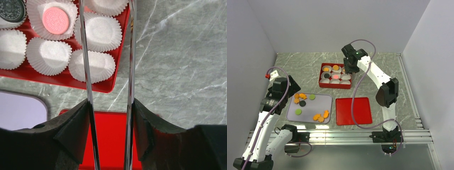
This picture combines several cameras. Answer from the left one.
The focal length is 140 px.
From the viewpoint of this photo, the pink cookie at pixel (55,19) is 0.243 m away.
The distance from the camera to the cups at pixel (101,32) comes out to 0.249 m.
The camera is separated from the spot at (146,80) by 0.306 m.
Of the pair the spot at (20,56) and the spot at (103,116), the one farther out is the spot at (103,116).
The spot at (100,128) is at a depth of 0.353 m.
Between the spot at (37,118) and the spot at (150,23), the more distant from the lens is the spot at (37,118).
